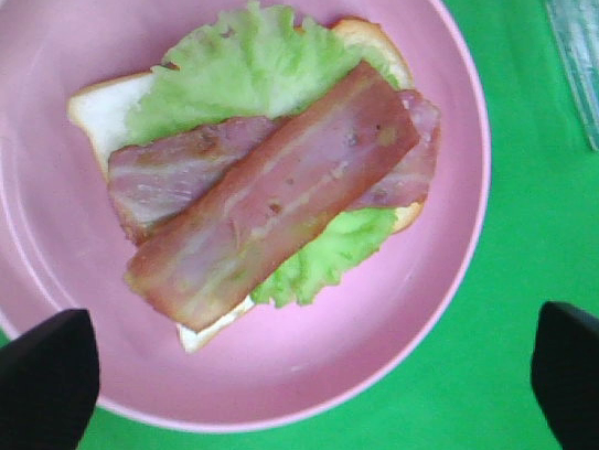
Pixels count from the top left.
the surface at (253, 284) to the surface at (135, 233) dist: 4.9 cm
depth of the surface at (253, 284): 21.6 cm
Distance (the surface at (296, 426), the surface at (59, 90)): 18.7 cm
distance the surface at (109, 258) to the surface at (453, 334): 17.6 cm
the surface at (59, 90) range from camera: 20.7 cm
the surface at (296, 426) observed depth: 27.5 cm
